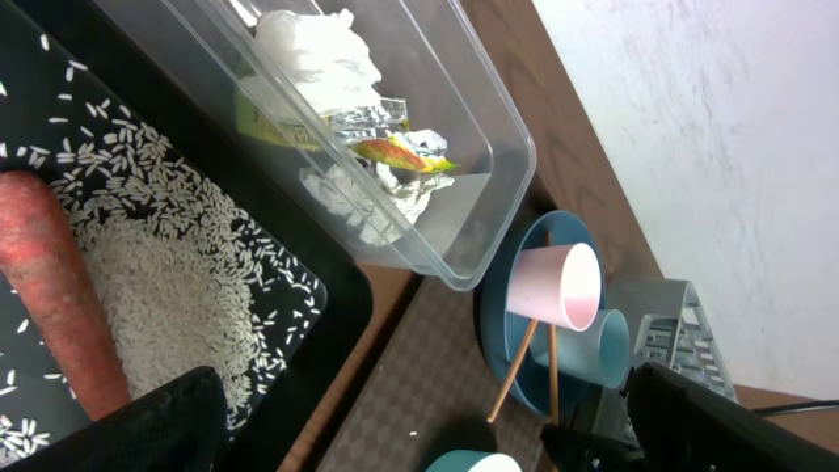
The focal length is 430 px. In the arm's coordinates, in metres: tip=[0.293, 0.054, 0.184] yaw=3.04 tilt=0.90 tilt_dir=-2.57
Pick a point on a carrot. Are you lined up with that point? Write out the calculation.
Carrot: pixel (42, 262)
Spot straight below the gripper: (174, 309)
Gap right in the image ~ -0.056 m
Gap up in the image ~ 0.024 m
Image right, in the arm's axes = (cos(yaw), sin(yaw)) = (cos(3.04), sin(3.04)) = (-0.995, 0.101)
Image up, in the arm's axes = (-sin(yaw), cos(yaw)) = (-0.101, -0.995)
Move = gap right * image right + gap up * image up = -0.056 * (-0.995, 0.101) + 0.024 * (-0.101, -0.995) = (0.053, -0.030) m
New position = tip + move = (0.293, 0.054) + (0.053, -0.030) = (0.346, 0.024) m
Length of the move = sqrt(0.053**2 + (-0.030)**2) = 0.061 m
Lined up (within 0.02 m)? 0.061 >= 0.02, so no
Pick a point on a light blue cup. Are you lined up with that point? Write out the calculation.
Light blue cup: pixel (593, 349)
Spot straight below the gripper: (174, 309)
Gap right in the image ~ 0.326 m
Gap up in the image ~ -0.052 m
Image right, in the arm's axes = (cos(yaw), sin(yaw)) = (cos(3.04), sin(3.04)) = (-0.995, 0.101)
Image up, in the arm's axes = (-sin(yaw), cos(yaw)) = (-0.101, -0.995)
Move = gap right * image right + gap up * image up = 0.326 * (-0.995, 0.101) + (-0.052) * (-0.101, -0.995) = (-0.319, 0.085) m
New position = tip + move = (0.293, 0.054) + (-0.319, 0.085) = (-0.026, 0.139) m
Length of the move = sqrt((-0.319)**2 + 0.085**2) = 0.330 m
Lined up (within 0.02 m)? 0.330 >= 0.02, so no
